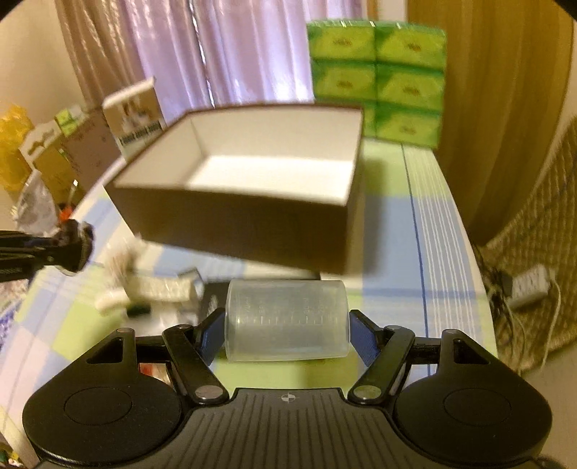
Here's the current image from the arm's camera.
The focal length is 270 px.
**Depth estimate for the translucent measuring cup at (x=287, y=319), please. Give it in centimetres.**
13.0 centimetres

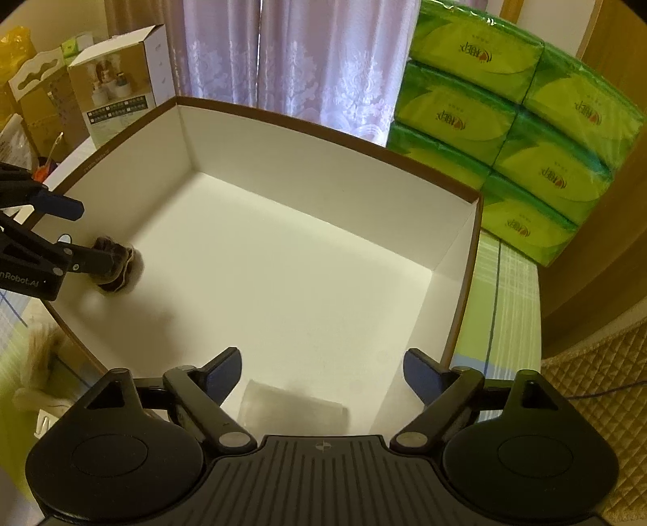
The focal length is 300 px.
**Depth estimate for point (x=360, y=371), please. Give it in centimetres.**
25.1 centimetres

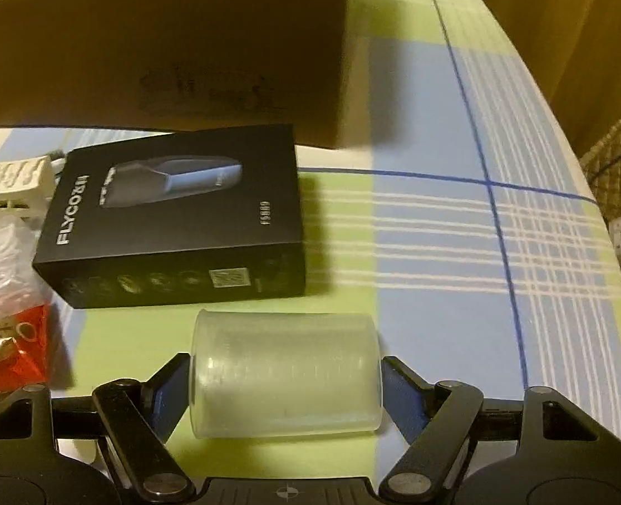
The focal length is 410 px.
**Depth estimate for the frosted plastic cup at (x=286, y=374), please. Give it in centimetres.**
13.0 centimetres

